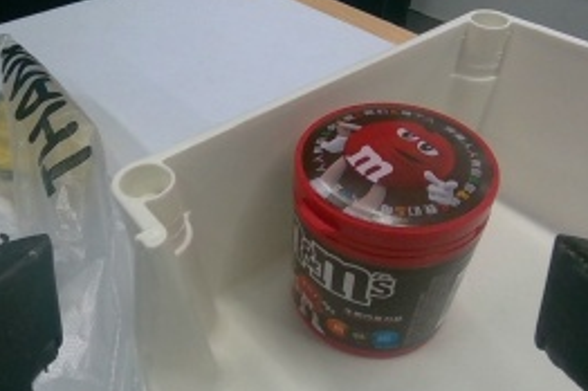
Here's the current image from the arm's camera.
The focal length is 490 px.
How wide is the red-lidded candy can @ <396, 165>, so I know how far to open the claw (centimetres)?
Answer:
I'd put it at 5.7 centimetres.
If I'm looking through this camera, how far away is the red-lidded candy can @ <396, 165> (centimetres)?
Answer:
The camera is 15.0 centimetres from the red-lidded candy can @ <396, 165>.
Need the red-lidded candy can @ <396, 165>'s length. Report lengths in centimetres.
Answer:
Approximately 9.1 centimetres.
